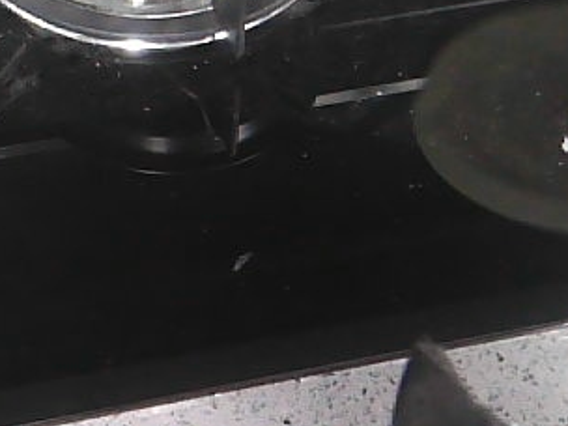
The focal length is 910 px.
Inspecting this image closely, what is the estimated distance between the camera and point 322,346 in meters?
0.318

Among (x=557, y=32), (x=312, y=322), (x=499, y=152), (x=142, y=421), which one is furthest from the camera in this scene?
(x=557, y=32)

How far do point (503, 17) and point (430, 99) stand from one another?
58 mm

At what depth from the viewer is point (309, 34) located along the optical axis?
1.299ft

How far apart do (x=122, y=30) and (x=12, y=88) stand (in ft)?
0.169

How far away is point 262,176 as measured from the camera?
0.354 meters

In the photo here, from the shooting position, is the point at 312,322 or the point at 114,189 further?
the point at 114,189

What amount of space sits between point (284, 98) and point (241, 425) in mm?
140

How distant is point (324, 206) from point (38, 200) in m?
0.108

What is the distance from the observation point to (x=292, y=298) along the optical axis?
0.327 metres

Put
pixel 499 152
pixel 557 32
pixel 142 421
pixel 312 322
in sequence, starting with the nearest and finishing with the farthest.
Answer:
pixel 142 421
pixel 312 322
pixel 499 152
pixel 557 32

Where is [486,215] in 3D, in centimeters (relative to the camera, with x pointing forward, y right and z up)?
(35.2, 7.5, -0.1)

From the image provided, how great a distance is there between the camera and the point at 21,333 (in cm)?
31.1

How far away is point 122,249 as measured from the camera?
0.332 m

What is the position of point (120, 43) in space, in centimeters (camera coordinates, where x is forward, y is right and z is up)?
(37.6, -6.8, 7.0)

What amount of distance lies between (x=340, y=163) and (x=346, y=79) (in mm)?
43

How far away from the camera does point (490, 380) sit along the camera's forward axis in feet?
1.043

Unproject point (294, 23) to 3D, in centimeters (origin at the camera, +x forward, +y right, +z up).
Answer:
(39.9, 0.4, 8.2)

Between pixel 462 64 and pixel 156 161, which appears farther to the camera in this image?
pixel 462 64

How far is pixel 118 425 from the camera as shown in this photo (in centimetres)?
29.7

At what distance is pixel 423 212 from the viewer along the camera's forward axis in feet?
1.149

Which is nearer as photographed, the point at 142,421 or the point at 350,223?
the point at 142,421

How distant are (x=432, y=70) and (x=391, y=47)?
0.066ft
